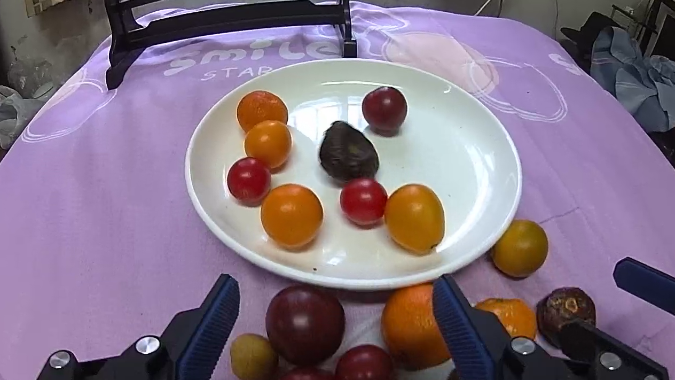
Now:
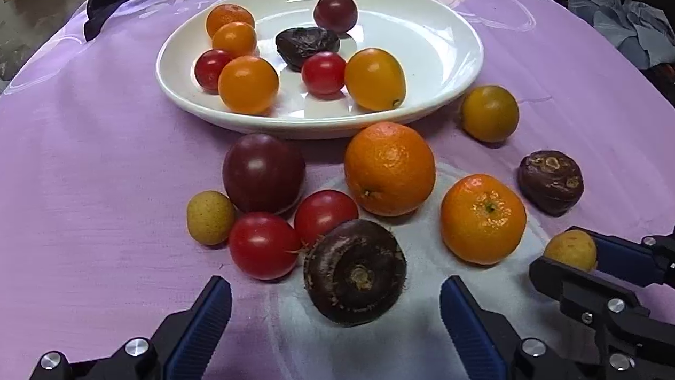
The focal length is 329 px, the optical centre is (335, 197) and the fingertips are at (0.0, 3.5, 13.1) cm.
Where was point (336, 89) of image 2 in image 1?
[375, 220]
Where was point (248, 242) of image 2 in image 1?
out of view
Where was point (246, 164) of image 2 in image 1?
[292, 319]
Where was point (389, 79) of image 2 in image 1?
[430, 223]
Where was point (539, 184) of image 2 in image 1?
[555, 327]
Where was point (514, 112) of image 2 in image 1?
[543, 250]
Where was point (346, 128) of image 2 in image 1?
[387, 286]
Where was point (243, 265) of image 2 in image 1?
out of view
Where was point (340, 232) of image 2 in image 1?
out of view
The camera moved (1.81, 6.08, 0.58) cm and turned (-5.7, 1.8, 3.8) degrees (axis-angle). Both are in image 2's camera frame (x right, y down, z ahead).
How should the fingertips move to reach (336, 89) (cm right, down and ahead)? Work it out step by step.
In image 1: (375, 220)
Lens distortion: small
With the camera's turn undone = (375, 220) rotated by (5.7, -1.8, -3.8) degrees = (365, 185)
Shift in y = 185 − 89 = 96 px
Pixels from centre = 185 − 197 = -12 px
Depth = (focal length × move down − pixels from centre × move ahead) ÷ shift = (329 × 6.08 − (-12) × 0.58) ÷ 96 = (2000.32 − (-6.96)) ÷ 96 = 2007.28 ÷ 96 = 20.9 cm
Right of the camera ≈ 0.1 cm
Down from the camera ≈ -7.1 cm
Offset = (right, down, depth) − fingertips = (0.1, -7.1, 20.9) − (0.0, 3.5, 13.1) = (0.1, -10.6, 7.8) cm
Between the fingers? no
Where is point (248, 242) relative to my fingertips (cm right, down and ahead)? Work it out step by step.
In image 1: out of view, so can't triangulate
Estimated depth ≈ 13.2 cm
Right of the camera = (x − centre x) × depth ÷ focal length = (248 − 335) × 13.2 ÷ 329 = -3.5 cm
Down from the camera = (y − centre y) × depth ÷ focal length = (242 − 197) × 13.2 ÷ 329 = 1.8 cm
Offset = (right, down, depth) − fingertips = (-3.5, 1.8, 13.2) − (0.0, 3.5, 13.1) = (-3.5, -1.7, 0.1) cm
Between the fingers? maybe
